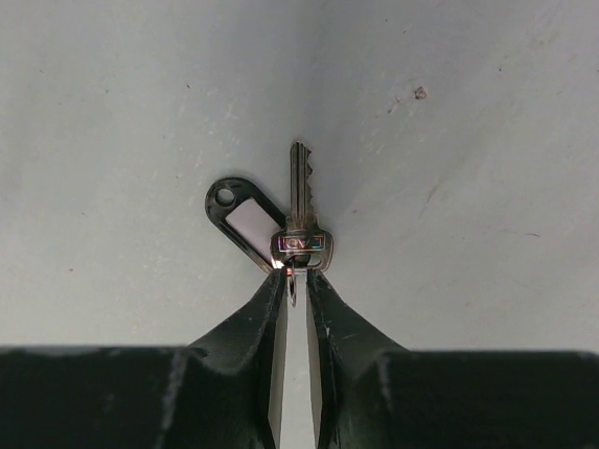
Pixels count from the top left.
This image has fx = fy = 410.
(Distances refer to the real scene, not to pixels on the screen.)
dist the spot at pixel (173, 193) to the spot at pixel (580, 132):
14.5 cm.
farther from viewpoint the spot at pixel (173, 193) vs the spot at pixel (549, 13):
The spot at pixel (173, 193).
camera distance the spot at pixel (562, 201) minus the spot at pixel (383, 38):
2.6 cm.
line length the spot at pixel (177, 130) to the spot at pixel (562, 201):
14.2 cm.
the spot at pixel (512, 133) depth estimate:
13.9 cm.
